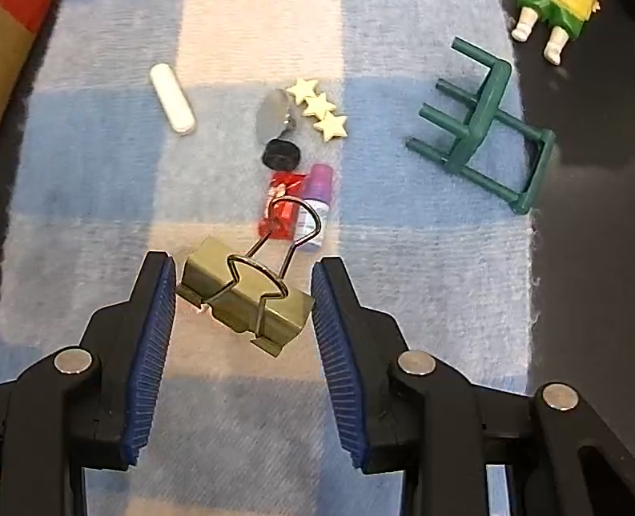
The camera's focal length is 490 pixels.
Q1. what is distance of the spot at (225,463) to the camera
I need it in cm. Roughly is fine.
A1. The depth is 31 cm.

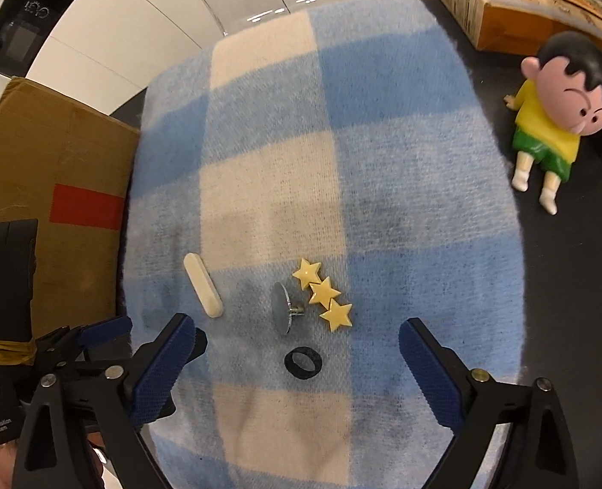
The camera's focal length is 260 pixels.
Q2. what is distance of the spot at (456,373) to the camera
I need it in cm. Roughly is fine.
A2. The depth is 7 cm.

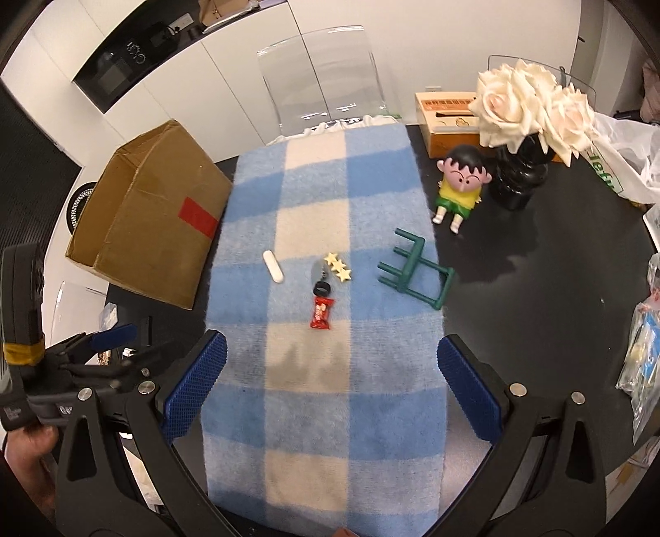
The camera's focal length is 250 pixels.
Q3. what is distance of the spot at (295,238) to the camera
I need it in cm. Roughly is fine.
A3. The depth is 42 cm.

